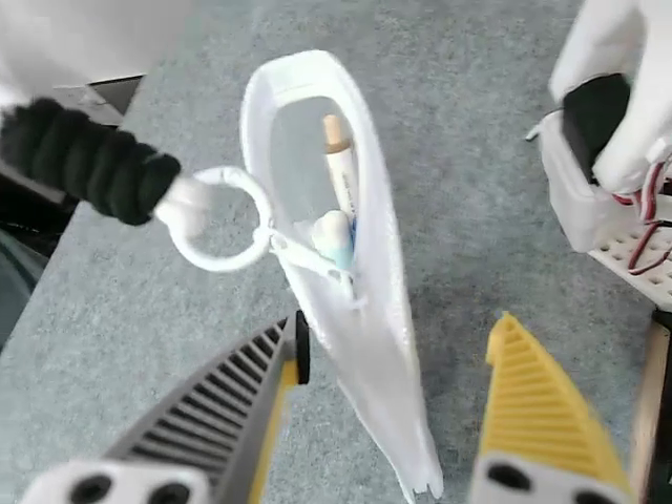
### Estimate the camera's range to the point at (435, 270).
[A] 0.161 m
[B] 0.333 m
[B] 0.333 m

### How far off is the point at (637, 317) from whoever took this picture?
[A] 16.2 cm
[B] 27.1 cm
[B] 27.1 cm

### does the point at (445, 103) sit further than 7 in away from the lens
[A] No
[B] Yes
[B] Yes

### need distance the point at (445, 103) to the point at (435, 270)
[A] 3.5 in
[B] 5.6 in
[B] 5.6 in

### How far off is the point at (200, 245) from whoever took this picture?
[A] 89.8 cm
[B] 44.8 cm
[B] 44.8 cm

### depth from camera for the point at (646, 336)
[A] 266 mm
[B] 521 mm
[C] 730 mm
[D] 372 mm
[A] 266 mm

